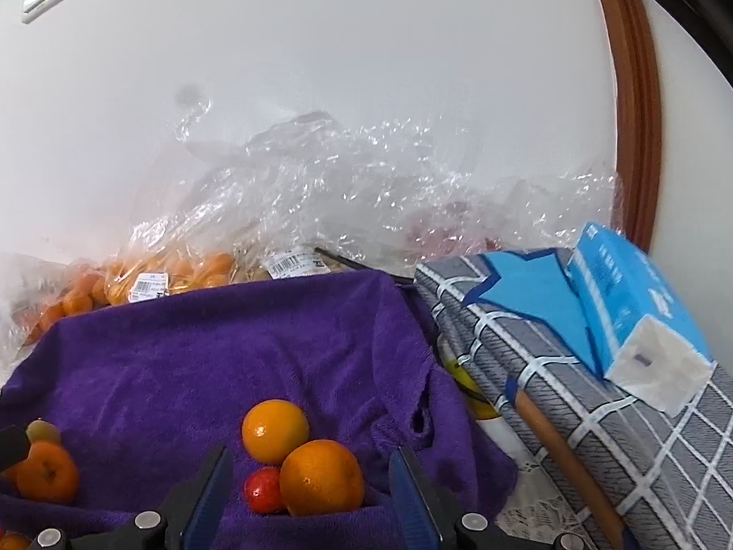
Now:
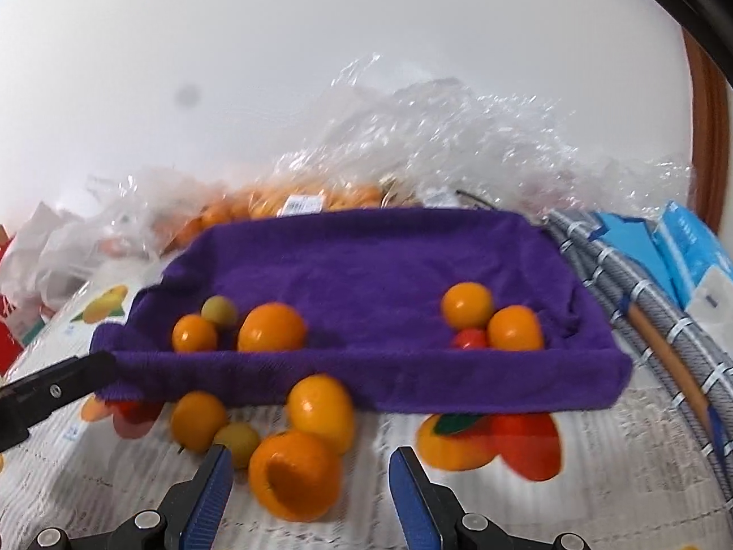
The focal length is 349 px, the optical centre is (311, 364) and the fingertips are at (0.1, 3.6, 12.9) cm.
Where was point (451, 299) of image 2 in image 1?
[250, 424]
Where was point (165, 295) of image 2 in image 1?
[2, 414]
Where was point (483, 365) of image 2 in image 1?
[257, 535]
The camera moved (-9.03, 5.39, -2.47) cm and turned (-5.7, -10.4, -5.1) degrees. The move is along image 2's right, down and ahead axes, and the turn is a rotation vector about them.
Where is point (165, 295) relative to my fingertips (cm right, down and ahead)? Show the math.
In image 1: (2, 414)
Lens distortion: too large to triangulate
Depth by eye ≈ 26.9 cm
Right of the camera ≈ -12.2 cm
Down from the camera ≈ -5.8 cm
Offset = (right, down, depth) − fingertips = (-12.2, -5.8, 26.9) − (0.1, 3.6, 12.9) = (-12.3, -9.4, 14.0) cm
Would closing now pinch that exact spot? no
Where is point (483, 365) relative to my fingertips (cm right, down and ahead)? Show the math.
In image 1: (257, 535)
Lens distortion: too large to triangulate
Depth by eye ≈ 15.9 cm
Right of the camera ≈ 8.6 cm
Down from the camera ≈ 0.0 cm
Offset = (right, down, depth) − fingertips = (8.6, 0.0, 15.9) − (0.1, 3.6, 12.9) = (8.5, -3.6, 3.0) cm
Would closing now pinch that exact spot? no
